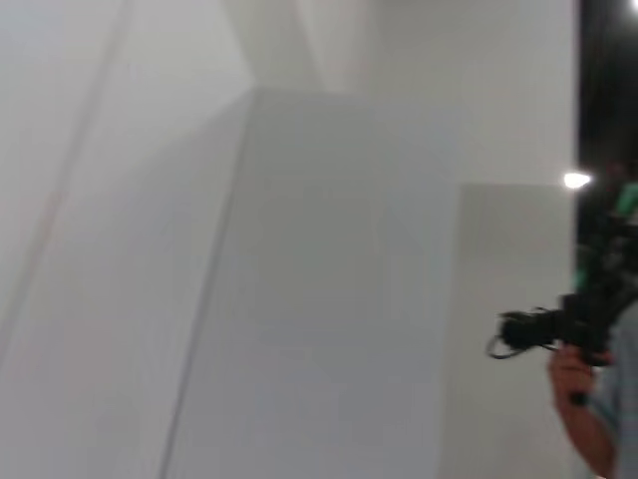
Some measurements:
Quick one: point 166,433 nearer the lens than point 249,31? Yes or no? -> yes
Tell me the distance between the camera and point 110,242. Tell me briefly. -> 67.2 cm or so.
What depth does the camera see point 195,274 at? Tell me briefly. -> 86.6 cm or so.
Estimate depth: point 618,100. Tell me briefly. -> 410.7 cm, roughly.
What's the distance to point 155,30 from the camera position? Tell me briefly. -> Close to 74.9 cm.
